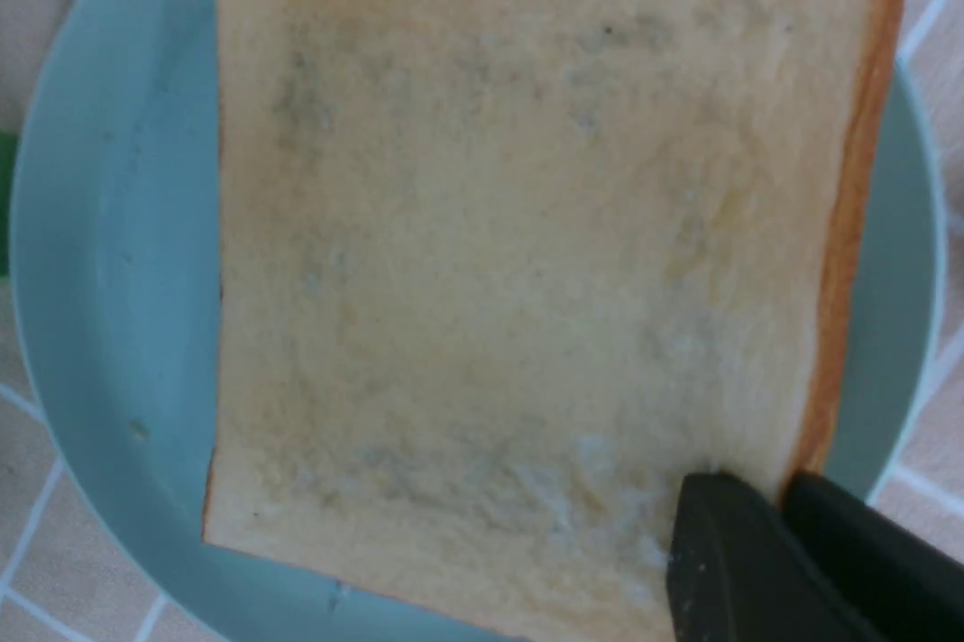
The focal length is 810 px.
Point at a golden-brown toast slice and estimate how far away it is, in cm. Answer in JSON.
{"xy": [504, 298], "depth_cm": 11.7}
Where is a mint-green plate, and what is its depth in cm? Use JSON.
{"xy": [116, 298], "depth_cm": 19.9}
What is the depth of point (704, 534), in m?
0.100
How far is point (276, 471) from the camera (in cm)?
13.6
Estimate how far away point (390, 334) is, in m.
0.125
